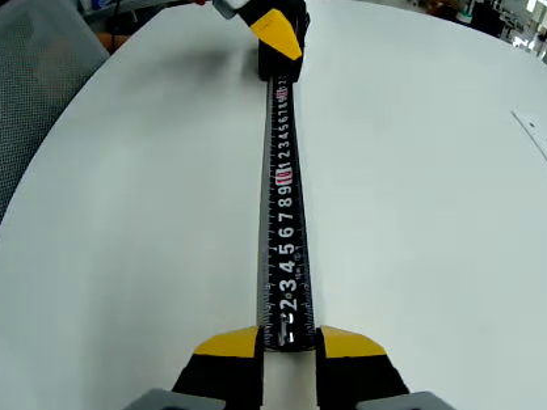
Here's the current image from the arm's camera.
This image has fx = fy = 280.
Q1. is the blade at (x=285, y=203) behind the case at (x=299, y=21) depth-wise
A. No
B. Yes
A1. A.

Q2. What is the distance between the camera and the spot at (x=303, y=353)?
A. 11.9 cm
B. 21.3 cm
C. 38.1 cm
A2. A.

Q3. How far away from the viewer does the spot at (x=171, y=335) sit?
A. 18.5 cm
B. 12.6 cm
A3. B.

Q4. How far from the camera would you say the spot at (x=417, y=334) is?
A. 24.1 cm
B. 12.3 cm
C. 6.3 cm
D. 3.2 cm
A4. B.

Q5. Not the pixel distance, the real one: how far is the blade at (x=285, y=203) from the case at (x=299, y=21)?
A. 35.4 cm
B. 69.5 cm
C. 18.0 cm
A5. C.

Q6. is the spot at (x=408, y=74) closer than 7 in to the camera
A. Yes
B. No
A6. B.

